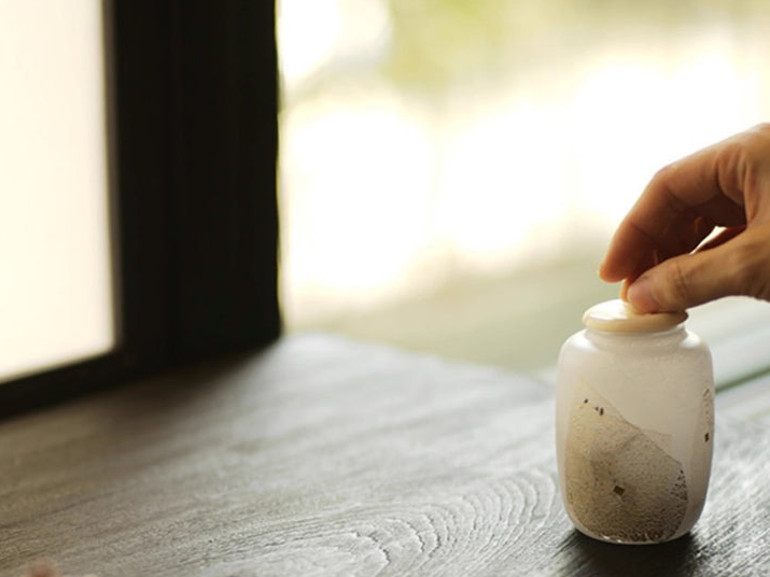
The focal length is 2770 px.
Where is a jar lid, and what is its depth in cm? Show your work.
Location: (629, 318)
Opposite edges: (583, 314), (682, 322)
Size in pixels = √((682 - 583)² + (322 - 314)²) = 99 px
Real size ≈ 4.9 cm
Distance = focal length × real size / size in pixels = 2770 × 4.9 / 99 = 137.1 cm
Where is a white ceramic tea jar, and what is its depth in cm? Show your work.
Location: (633, 426)
Opposite edges: (627, 304), (637, 544)
Size in pixels = √((637 - 627)² + (544 - 304)²) = 240 px
Real size ≈ 11.8 cm
Distance = focal length × real size / size in pixels = 2770 × 11.8 / 240 = 136.2 cm
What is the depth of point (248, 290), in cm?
187.5
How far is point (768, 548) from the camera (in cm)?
138.0
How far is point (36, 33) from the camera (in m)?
1.724
